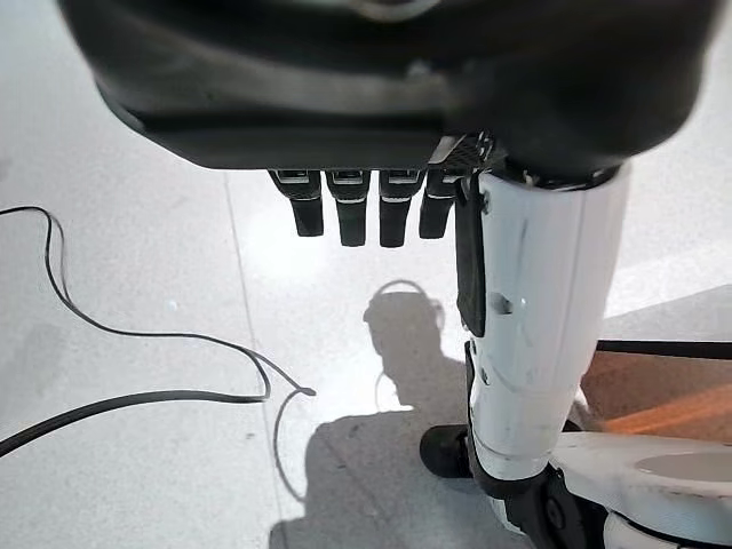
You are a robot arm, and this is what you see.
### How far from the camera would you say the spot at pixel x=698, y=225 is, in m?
~0.507m

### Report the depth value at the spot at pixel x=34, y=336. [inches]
~21.6in

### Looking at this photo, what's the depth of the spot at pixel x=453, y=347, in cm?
~48.1cm

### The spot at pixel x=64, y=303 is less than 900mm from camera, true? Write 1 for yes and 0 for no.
1

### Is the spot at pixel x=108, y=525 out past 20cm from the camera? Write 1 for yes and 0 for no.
1

